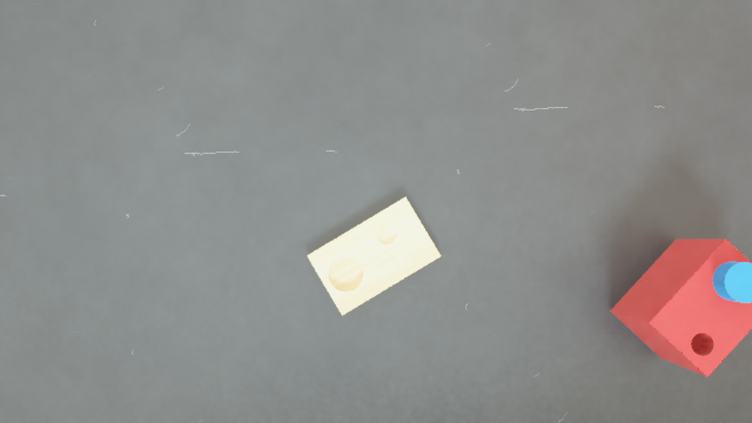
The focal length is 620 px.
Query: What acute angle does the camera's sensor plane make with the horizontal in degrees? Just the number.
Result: 3
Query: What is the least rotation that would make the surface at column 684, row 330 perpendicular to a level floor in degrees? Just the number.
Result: 90
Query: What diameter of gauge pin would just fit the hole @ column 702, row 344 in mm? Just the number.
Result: 15
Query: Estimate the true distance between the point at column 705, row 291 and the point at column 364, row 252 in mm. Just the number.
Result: 242
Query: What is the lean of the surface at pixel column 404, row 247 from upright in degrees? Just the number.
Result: 90
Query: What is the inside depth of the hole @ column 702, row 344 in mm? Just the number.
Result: 16
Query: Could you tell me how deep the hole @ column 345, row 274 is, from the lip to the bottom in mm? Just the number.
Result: 7
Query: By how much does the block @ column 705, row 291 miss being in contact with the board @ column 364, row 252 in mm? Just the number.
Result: 142
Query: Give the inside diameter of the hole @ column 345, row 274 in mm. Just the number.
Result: 27
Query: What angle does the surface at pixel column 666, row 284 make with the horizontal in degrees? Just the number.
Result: 90
